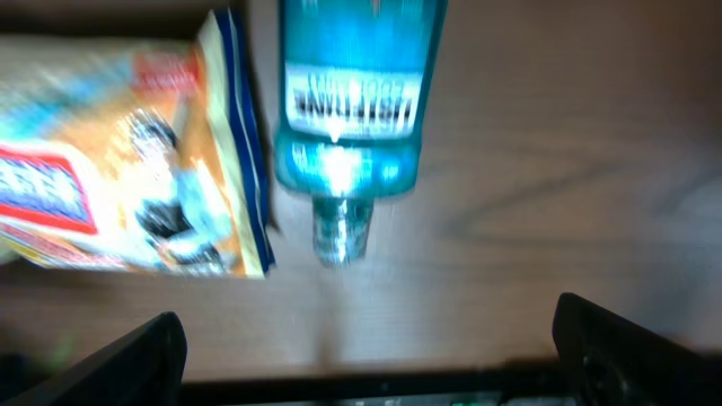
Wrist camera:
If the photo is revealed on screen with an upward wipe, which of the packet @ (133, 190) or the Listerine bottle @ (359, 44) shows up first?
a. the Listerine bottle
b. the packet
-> b
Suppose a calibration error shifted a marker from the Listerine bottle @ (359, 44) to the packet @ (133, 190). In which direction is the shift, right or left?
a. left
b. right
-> a
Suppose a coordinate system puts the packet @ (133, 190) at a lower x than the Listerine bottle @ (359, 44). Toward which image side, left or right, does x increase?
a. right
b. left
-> a
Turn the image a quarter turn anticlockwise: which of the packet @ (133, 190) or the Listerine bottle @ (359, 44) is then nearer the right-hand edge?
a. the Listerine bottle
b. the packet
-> b
